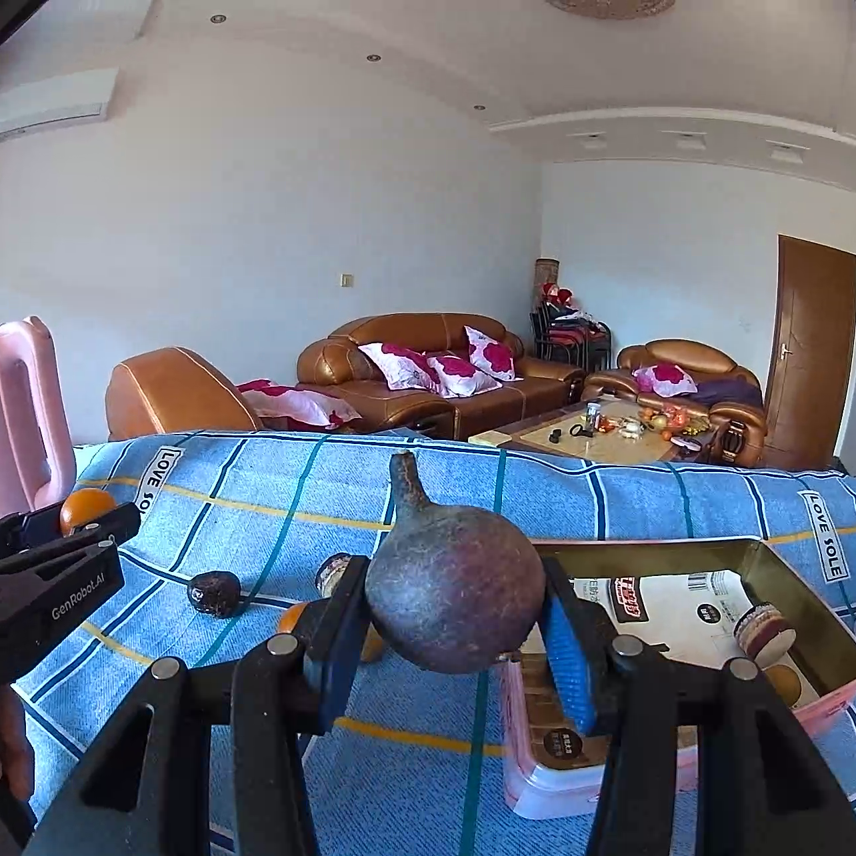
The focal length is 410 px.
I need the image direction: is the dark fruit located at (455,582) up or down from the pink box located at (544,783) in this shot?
up
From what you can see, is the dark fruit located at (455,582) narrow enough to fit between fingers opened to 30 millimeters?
No.
